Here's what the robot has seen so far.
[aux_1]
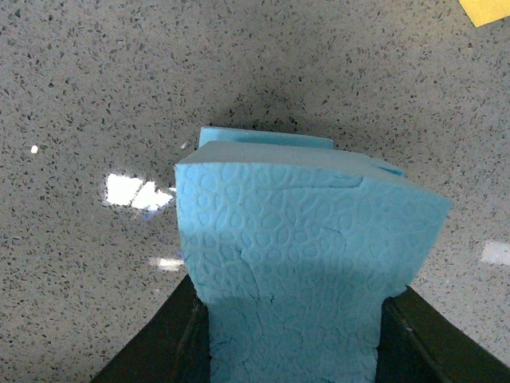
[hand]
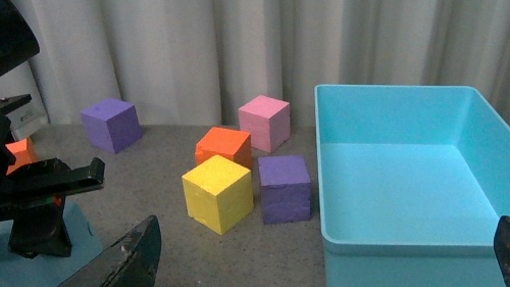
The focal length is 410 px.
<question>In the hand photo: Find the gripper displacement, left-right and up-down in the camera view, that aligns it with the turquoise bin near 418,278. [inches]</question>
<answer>right: 4.3, down: 8.7</answer>
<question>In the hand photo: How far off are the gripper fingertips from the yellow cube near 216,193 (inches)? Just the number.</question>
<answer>14.5</answer>
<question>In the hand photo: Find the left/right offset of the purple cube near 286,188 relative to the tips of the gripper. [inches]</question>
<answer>left: 0.4</answer>
